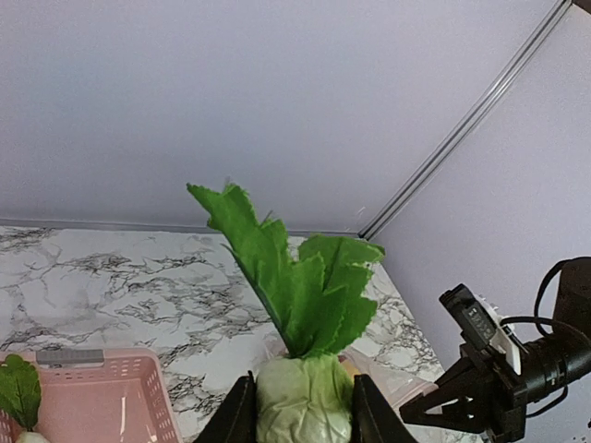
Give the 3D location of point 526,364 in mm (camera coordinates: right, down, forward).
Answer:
(190, 115, 198)

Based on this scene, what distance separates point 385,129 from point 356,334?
2.022 ft

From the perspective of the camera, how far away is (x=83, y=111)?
1.099 ft

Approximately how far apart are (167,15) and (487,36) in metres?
0.63

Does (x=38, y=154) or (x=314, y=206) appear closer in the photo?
(x=38, y=154)

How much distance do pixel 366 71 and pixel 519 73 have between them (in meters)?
0.48

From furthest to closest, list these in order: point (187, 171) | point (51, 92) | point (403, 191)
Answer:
1. point (403, 191)
2. point (187, 171)
3. point (51, 92)

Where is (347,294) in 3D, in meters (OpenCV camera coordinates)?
(0.014, 0.021, 0.095)

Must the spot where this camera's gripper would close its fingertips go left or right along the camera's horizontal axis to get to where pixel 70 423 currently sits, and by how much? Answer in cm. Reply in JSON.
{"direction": "left", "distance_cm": 27.9}

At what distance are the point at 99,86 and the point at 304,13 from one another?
0.30 meters

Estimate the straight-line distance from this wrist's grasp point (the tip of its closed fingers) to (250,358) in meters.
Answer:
0.42

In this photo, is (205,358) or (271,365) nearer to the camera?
(271,365)

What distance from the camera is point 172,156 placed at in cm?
46.7

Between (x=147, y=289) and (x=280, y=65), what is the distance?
0.40 meters

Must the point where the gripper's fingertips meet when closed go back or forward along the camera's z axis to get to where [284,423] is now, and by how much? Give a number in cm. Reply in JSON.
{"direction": "back", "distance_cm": 1.7}

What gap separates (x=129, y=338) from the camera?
1.251ft

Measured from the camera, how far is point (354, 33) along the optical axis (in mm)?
424

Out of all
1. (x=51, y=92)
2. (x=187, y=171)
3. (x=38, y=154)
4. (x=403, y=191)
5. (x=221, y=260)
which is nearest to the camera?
(x=51, y=92)

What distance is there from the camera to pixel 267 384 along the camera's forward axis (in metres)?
0.09

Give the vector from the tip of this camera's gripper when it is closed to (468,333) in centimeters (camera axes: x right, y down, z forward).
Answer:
(12.8, 2.9, 11.5)

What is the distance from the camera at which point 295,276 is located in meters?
0.10

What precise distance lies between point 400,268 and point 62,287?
0.83 m

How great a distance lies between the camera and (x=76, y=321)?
347 millimetres

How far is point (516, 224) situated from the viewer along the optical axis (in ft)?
2.07

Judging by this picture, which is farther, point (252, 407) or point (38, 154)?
point (38, 154)

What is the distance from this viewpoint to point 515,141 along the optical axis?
0.63 metres

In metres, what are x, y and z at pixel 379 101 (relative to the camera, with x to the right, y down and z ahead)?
(0.154, -0.247, 0.563)
